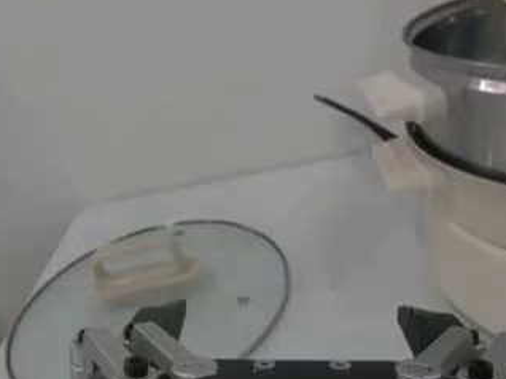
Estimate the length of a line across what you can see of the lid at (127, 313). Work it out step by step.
Real size ≈ 27.7 cm
Edges: (6, 353), (285, 262)
Size in the image = √((285 - 6)² + (353 - 262)²) = 293 px
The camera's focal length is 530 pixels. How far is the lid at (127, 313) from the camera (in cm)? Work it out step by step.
Distance from the camera = focal length × real size / size in the image = 530 × 27.7 / 293 = 50.1 cm
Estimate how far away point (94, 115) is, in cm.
69.0
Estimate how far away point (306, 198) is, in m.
0.643
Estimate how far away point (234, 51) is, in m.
0.659
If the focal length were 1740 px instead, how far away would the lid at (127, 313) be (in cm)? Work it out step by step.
Distance from the camera = focal length × real size / size in the image = 1740 × 27.7 / 293 = 164.5 cm
